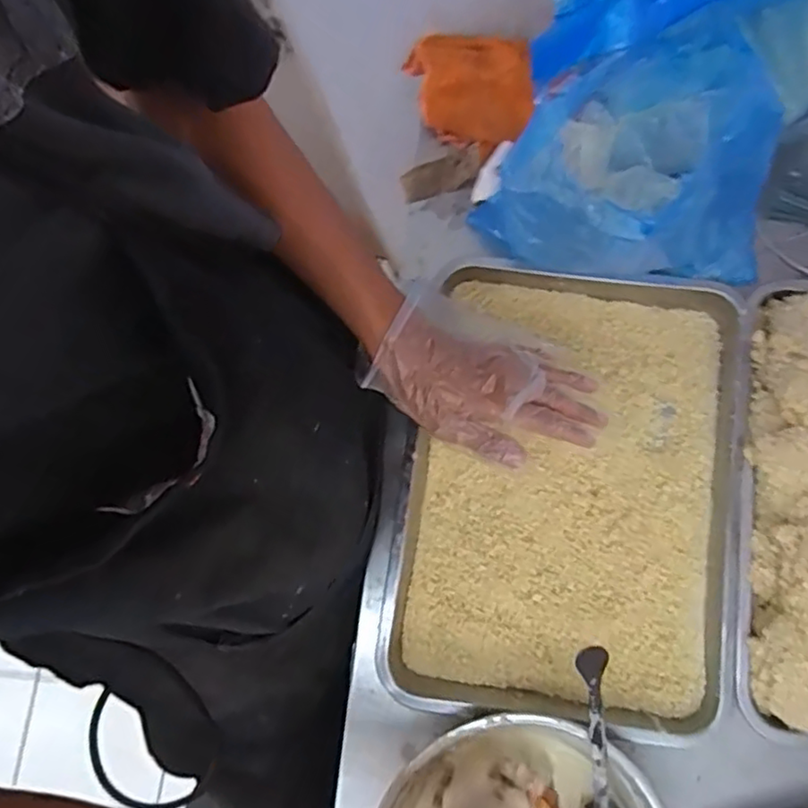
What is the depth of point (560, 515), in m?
0.534
